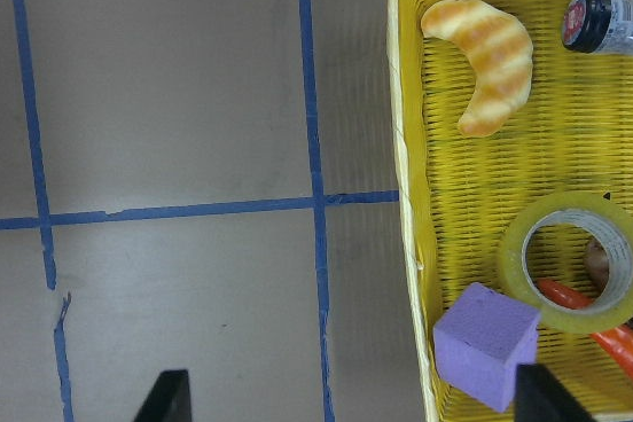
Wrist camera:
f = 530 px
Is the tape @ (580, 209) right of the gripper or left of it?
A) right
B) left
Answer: A
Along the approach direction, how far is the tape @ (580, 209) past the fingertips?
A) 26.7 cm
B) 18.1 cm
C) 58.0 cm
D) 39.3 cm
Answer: A
